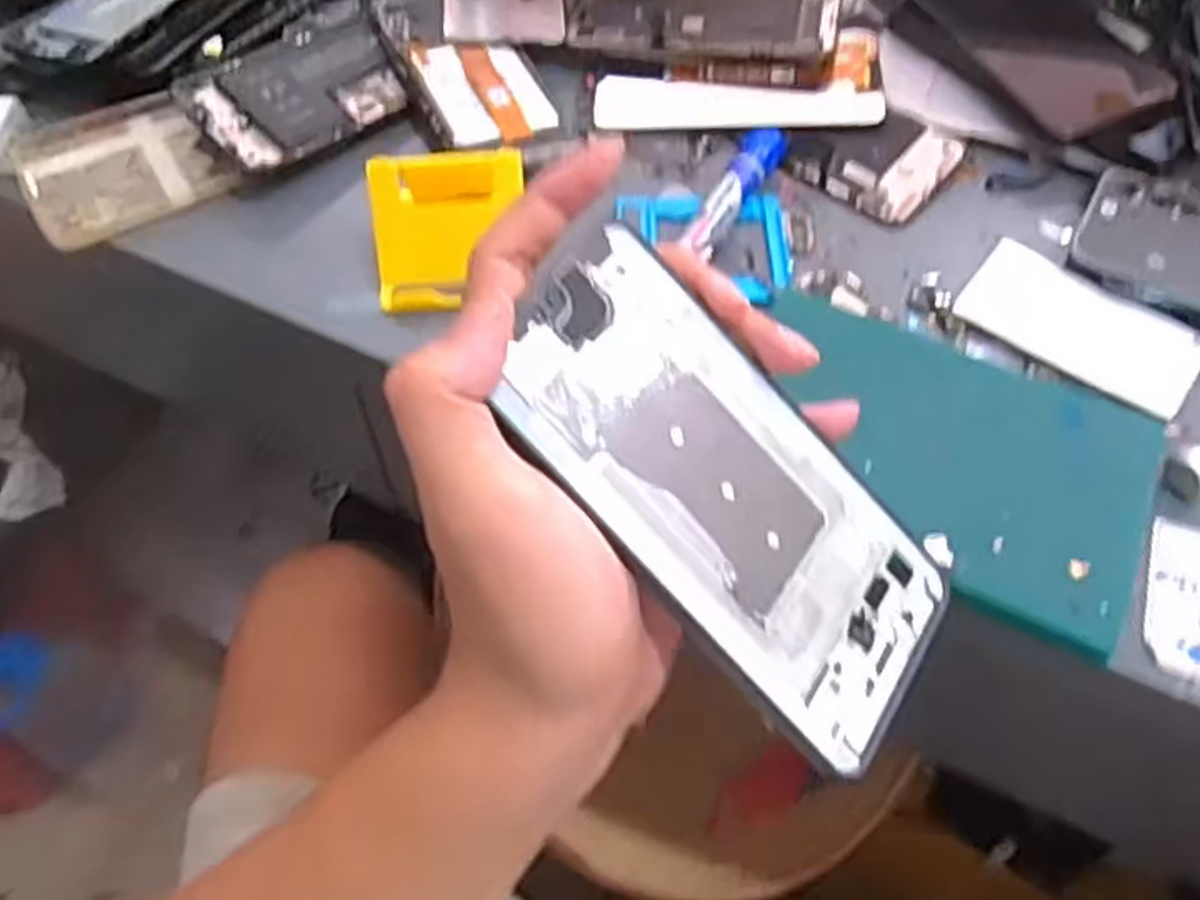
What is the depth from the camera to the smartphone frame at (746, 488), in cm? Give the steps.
Opposite edges: (529, 281), (902, 702)
True size across the view ≈ 16.3 cm
Apparent size = sqrt((902 - 529)^2 + (702 - 281)^2) = 562 px
Focal length ≈ 1010 px
Depth = focal length * true size / apparent size = 1010 * 16.3 / 562 = 29.3 cm
